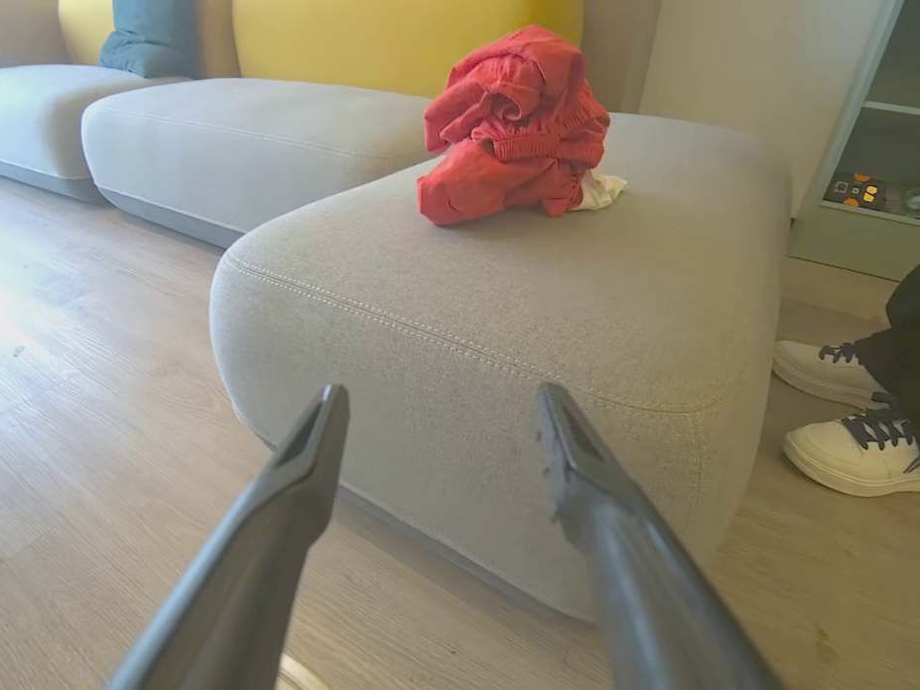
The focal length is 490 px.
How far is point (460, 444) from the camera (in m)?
0.396
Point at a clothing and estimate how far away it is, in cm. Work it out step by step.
Location: (512, 129)
Endpoints: (508, 35), (523, 206)
Span in pixels = sqrt((523 - 508)^2 + (206 - 35)^2) = 172 px
True span: about 15.8 cm
Distance = focal length * true span / span in pixels = 490 * 15.8 / 172 = 45.0 cm
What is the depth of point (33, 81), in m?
1.496
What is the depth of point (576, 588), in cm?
40.1
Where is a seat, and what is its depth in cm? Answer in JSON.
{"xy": [518, 295], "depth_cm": 40.2}
